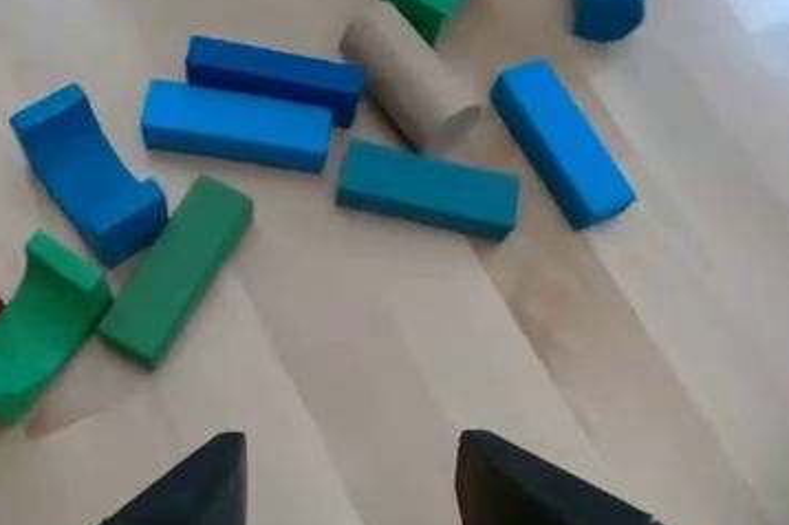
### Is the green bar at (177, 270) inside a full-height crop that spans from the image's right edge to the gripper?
no

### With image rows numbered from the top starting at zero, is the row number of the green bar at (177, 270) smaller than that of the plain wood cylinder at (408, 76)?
no

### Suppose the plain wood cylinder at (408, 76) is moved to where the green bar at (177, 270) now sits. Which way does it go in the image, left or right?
left

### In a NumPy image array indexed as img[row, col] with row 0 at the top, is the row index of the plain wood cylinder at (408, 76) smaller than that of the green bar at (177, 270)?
yes

